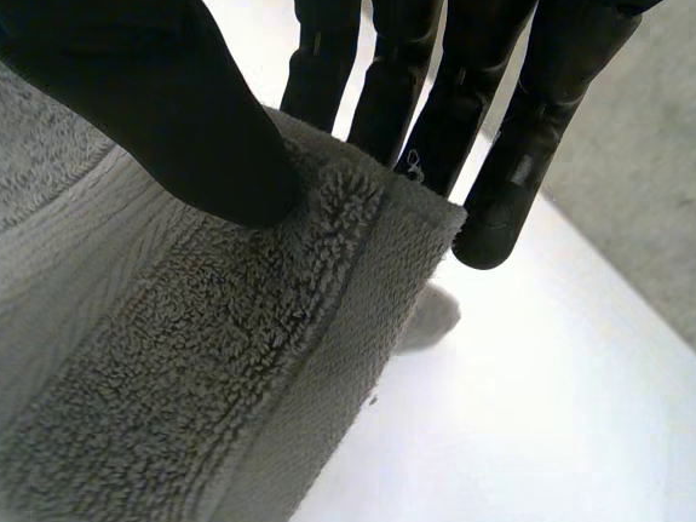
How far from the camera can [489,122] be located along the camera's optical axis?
2.048 feet

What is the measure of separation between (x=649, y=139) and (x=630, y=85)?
6.5 centimetres

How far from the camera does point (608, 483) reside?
33.2 centimetres

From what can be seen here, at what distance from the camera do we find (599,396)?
1.306 feet

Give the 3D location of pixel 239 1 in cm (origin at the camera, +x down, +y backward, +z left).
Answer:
(-27.5, -49.7, 11.6)

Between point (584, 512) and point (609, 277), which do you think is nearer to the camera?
point (584, 512)

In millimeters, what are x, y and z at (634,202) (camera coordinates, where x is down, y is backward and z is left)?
(-69, -567, -339)

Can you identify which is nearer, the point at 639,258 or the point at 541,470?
the point at 541,470

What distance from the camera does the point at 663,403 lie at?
453 millimetres

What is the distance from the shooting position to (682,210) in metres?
0.544

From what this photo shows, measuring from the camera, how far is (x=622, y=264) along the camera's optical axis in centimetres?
59.6

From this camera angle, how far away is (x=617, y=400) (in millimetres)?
411

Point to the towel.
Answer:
(196, 370)

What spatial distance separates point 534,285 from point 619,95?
0.827ft

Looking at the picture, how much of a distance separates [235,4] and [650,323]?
1.918ft

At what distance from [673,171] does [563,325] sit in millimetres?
242

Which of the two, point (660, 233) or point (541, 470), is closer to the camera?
point (541, 470)

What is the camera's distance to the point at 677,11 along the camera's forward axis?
19.29 inches
